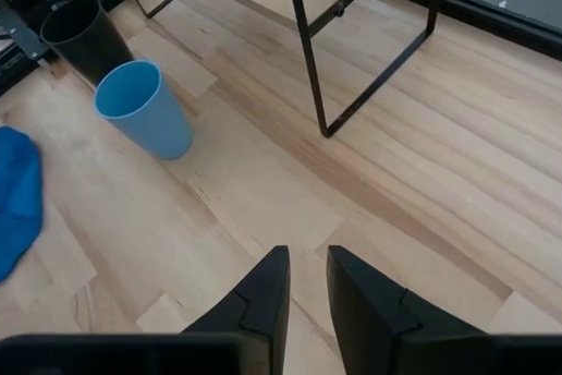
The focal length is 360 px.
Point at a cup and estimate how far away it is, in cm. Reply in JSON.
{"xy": [97, 56], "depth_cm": 41.7}
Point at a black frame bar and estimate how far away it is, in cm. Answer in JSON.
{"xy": [309, 31], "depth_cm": 28.8}
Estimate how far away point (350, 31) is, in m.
0.482
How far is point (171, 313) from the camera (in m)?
0.364
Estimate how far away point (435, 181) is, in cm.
36.5
